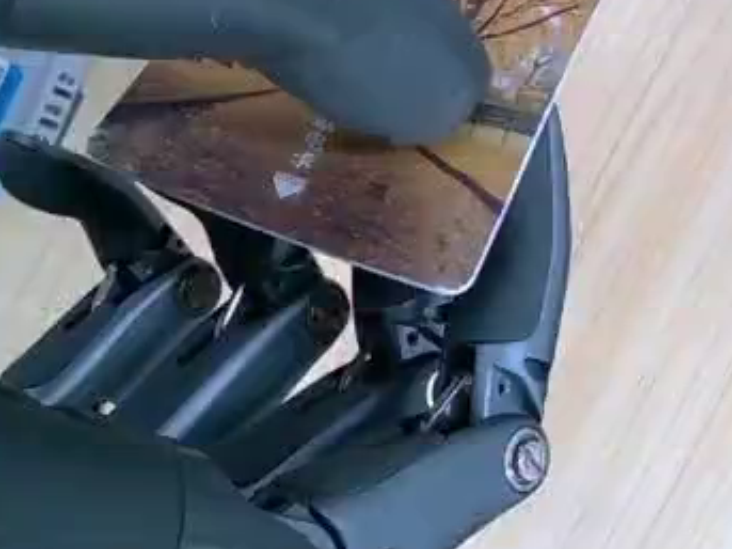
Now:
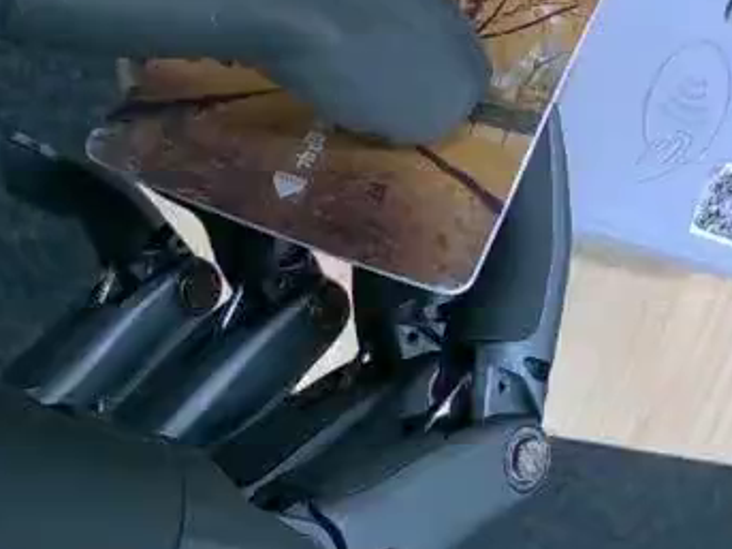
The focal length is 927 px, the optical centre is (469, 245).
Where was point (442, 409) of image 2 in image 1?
moved
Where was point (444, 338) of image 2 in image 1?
moved
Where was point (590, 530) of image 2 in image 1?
out of view
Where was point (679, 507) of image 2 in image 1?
out of view
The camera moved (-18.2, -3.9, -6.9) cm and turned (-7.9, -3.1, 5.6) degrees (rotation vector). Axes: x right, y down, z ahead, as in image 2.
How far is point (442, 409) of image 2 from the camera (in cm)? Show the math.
Match in image 1: it moved, so can't triangulate
Depth by eye ≈ 13.0 cm
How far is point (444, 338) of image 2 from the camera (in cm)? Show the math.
Match in image 1: it moved, so can't triangulate
Depth by eye ≈ 13.3 cm
